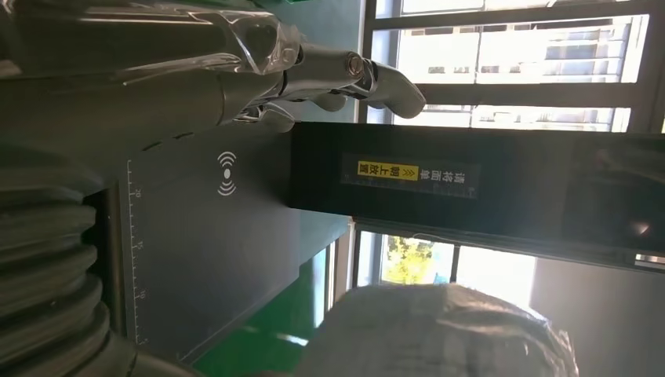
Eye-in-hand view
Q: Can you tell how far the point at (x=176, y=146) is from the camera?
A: 14.0 inches
